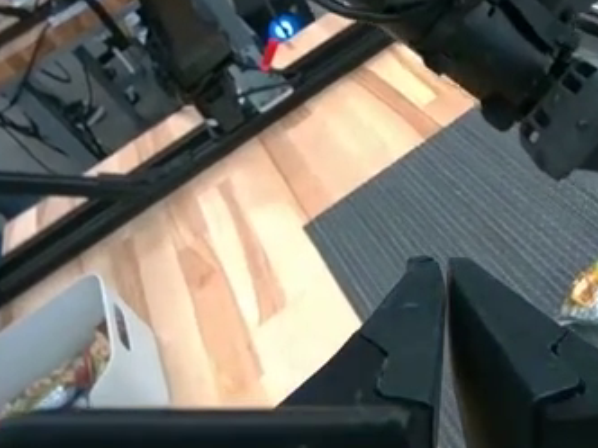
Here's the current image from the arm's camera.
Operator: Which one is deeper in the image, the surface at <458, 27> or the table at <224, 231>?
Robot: the table at <224, 231>
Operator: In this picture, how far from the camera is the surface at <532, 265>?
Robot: 43 cm
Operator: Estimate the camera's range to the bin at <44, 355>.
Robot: 58 cm
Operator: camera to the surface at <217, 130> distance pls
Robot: 76 cm
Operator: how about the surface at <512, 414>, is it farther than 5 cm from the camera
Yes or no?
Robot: yes
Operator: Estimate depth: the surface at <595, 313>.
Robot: 36 cm
